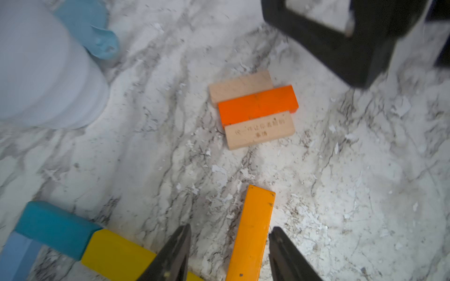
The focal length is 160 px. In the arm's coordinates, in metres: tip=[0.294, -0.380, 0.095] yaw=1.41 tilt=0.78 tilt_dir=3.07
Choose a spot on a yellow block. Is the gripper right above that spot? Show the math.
Yellow block: pixel (116, 255)
Going straight down, the gripper lands at: (233, 216)
Gap right in the picture ≈ -0.112 m
Gap up in the picture ≈ -0.031 m
Picture right, in the arm's axes = (cos(yaw), sin(yaw)) = (cos(1.41), sin(1.41)) = (0.160, 0.987)
Picture up, in the arm's axes = (-sin(yaw), cos(yaw)) = (-0.987, 0.160)
Move = gap right × picture right + gap up × picture up = -0.112 × (0.160, 0.987) + (-0.031) × (-0.987, 0.160) = (0.013, -0.116) m
Goal = tip + move = (0.294, -0.380) + (0.013, -0.116) = (0.307, -0.496) m
Distance to move = √(0.013² + (-0.116)²) = 0.117 m
Lined up (within 0.02 m)? 0.117 ≥ 0.02, so no
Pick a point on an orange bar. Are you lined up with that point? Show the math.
Orange bar: pixel (255, 225)
Going straight down, the gripper lands at: (233, 216)
Gap right in the picture ≈ 0.021 m
Gap up in the picture ≈ -0.006 m
Picture right, in the arm's axes = (cos(yaw), sin(yaw)) = (cos(1.41), sin(1.41)) = (0.160, 0.987)
Picture up, in the arm's axes = (-sin(yaw), cos(yaw)) = (-0.987, 0.160)
Move = gap right × picture right + gap up × picture up = 0.021 × (0.160, 0.987) + (-0.006) × (-0.987, 0.160) = (0.009, 0.020) m
Goal = tip + move = (0.294, -0.380) + (0.009, 0.020) = (0.303, -0.360) m
Distance to move = √(0.009² + 0.020²) = 0.022 m
Lined up (within 0.02 m)? 0.022 ≥ 0.02, so no
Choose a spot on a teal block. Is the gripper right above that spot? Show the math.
Teal block: pixel (54, 228)
Going straight down, the gripper lands at: (233, 216)
Gap right in the picture ≈ -0.191 m
Gap up in the picture ≈ -0.012 m
Picture right, in the arm's axes = (cos(yaw), sin(yaw)) = (cos(1.41), sin(1.41)) = (0.160, 0.987)
Picture up, in the arm's axes = (-sin(yaw), cos(yaw)) = (-0.987, 0.160)
Move = gap right × picture right + gap up × picture up = -0.191 × (0.160, 0.987) + (-0.012) × (-0.987, 0.160) = (-0.019, -0.190) m
Goal = tip + move = (0.294, -0.380) + (-0.019, -0.190) = (0.275, -0.570) m
Distance to move = √((-0.019)² + (-0.190)²) = 0.191 m
Lined up (within 0.02 m)? 0.191 ≥ 0.02, so no
